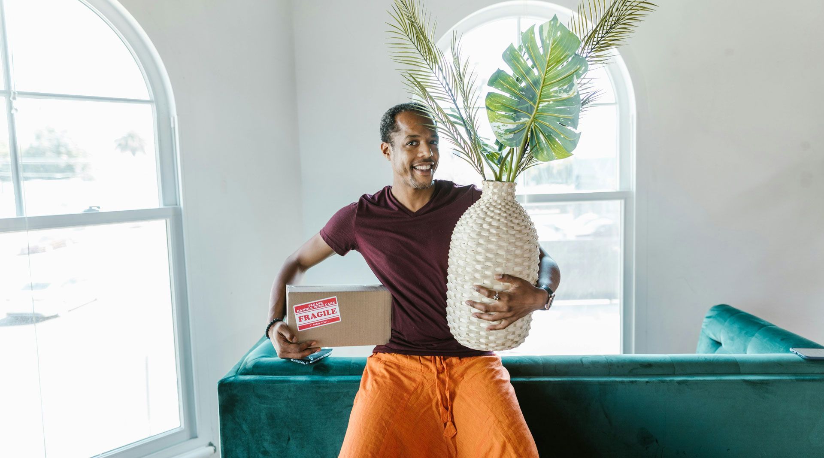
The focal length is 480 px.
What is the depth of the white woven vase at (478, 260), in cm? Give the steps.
Endpoints: (498, 181), (486, 350)
True size ≈ 38.0 cm
Apparent size = sqrt((498 - 486)^2 + (350 - 181)^2) = 169 px
Depth = focal length * true size / apparent size = 480 * 38.0 / 169 = 107.9 cm
